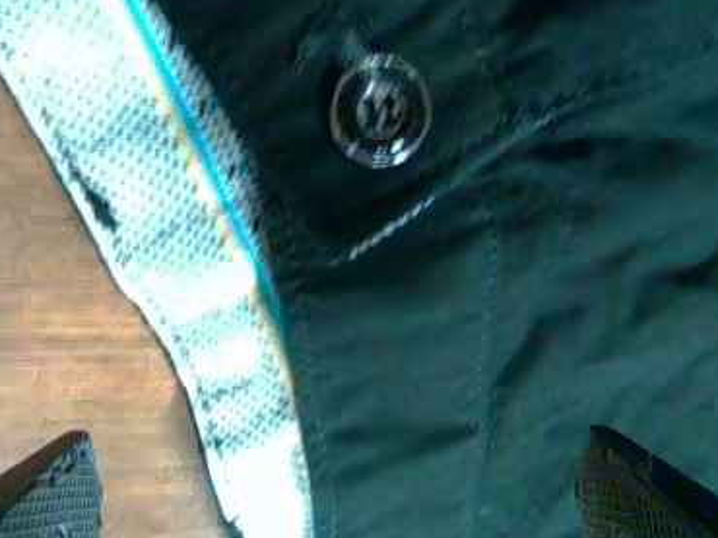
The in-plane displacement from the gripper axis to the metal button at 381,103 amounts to 0.7 centimeters to the right and 4.7 centimeters up.
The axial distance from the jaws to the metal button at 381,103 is 3.0 centimeters.
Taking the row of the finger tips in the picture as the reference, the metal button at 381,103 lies above it.
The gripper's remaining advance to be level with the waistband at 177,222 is 2.3 centimeters.
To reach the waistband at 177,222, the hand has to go left.
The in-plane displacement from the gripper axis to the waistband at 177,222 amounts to 2.6 centimeters to the left and 2.9 centimeters up.
